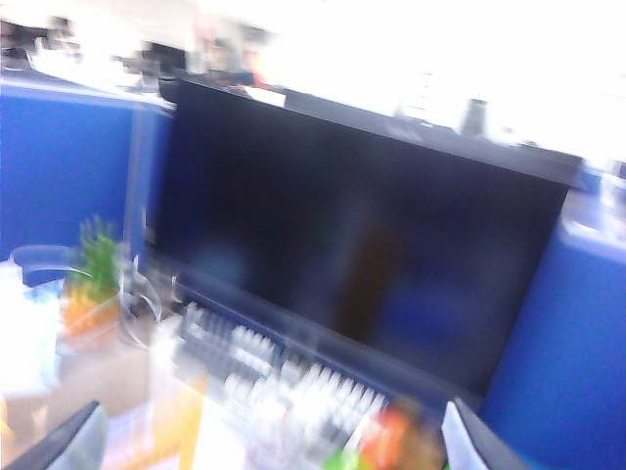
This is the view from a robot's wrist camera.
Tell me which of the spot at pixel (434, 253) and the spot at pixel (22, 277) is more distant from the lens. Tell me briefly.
The spot at pixel (22, 277) is farther.
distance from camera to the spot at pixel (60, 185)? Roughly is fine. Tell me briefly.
Maybe 0.86 meters.
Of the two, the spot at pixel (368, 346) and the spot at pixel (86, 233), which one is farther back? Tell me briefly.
The spot at pixel (86, 233), I'd say.
